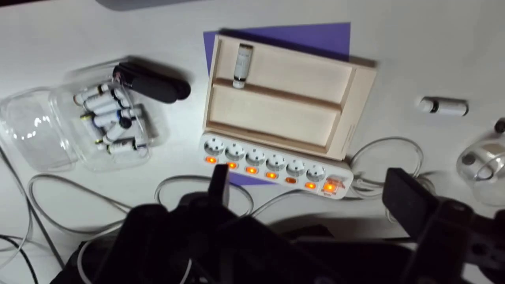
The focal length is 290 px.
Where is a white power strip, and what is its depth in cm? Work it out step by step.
Pixel: (255, 161)
Opposite edges: (198, 149), (350, 183)
Span in pixels = √((350 - 198)² + (183 - 149)²) = 156 px
Physical span ≈ 31.2 cm
Distance from the camera = focal length × physical span / span in pixels = 290 × 31.2 / 156 = 58.0 cm
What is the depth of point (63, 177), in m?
0.66
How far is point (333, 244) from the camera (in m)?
0.10
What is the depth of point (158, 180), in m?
0.65
